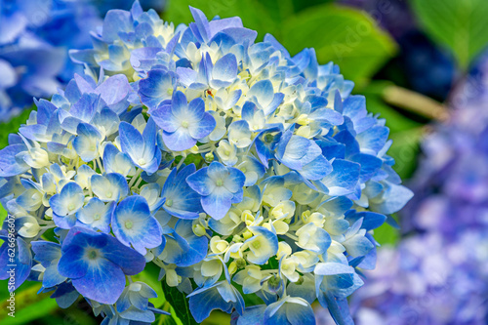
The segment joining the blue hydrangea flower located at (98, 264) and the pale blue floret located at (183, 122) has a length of 2.6 inches.
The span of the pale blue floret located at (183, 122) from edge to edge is 1.0 inches.
